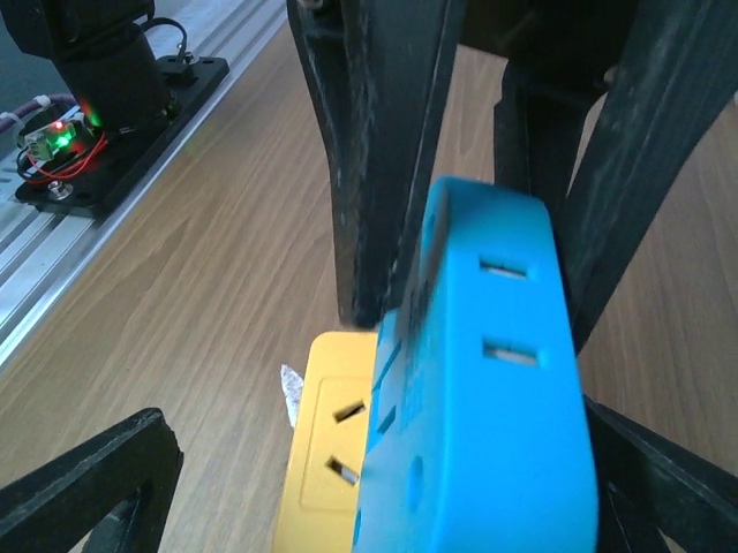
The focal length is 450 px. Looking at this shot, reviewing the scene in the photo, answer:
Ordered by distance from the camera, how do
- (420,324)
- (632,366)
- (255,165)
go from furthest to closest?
(255,165), (632,366), (420,324)

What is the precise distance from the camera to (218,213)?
285 millimetres

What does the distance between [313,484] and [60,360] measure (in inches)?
7.51

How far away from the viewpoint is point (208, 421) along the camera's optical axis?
198 mm

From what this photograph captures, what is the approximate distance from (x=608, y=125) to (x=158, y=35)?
1.726 ft

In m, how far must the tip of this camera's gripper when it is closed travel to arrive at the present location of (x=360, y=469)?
0.009

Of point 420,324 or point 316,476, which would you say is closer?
point 420,324

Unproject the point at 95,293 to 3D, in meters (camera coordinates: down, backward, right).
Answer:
(0.008, -0.250, -0.154)

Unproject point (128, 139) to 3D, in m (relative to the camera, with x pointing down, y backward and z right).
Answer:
(-0.101, -0.325, -0.176)

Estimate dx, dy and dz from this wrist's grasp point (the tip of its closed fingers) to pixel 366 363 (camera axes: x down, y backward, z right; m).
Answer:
(-0.011, -0.019, -0.002)

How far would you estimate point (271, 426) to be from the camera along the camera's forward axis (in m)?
0.20

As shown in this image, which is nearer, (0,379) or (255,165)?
(0,379)

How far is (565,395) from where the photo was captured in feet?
0.16

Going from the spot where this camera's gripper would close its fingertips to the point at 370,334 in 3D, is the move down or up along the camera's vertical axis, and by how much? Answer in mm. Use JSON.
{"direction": "up", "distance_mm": 18}

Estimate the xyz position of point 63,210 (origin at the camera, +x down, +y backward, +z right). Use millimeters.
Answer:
(-44, -292, -200)

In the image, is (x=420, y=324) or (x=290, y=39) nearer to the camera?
(x=420, y=324)

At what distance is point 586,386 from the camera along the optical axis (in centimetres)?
19.7

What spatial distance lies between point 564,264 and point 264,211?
24.1 cm

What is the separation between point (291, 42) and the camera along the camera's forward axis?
0.44 m

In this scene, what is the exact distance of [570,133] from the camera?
9.6 cm

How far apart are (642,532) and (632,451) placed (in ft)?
0.06

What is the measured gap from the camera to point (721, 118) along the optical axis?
1.019 feet

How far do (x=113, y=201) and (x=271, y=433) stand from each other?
0.657ft

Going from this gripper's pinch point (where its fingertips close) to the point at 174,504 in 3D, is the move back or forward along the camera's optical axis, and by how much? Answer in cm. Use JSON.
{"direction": "forward", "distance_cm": 8.2}

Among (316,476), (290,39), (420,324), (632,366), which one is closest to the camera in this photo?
(420,324)

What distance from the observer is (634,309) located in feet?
0.72
